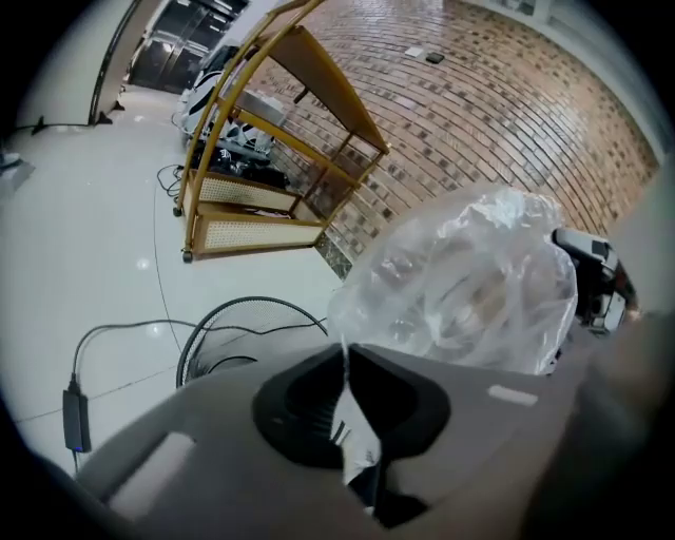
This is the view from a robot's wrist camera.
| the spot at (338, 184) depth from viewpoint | 33.8 in |
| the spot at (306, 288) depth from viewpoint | 27.3 in |
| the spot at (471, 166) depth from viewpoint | 20.8 in |
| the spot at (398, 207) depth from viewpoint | 28.7 in |
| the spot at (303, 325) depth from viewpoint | 22.0 in |
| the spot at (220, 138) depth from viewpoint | 28.9 in |
